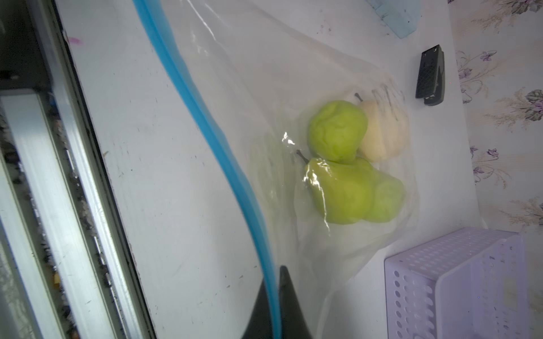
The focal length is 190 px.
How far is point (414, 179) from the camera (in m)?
0.38
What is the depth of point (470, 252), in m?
0.33
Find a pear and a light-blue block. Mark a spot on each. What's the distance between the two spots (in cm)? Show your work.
Pear: at (338, 125), depth ≈ 22.4 cm
Light-blue block: at (398, 13), depth ≈ 34.0 cm
Gap in the image plane ≈ 25.9 cm
Depth gap = 34.0 - 22.4 = 11.6 cm
Straight-line distance = sqrt(gap in the image plane^2 + depth gap^2) = sqrt(25.9^2 + 11.6^2) = 28.4 cm
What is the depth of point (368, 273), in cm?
31.0
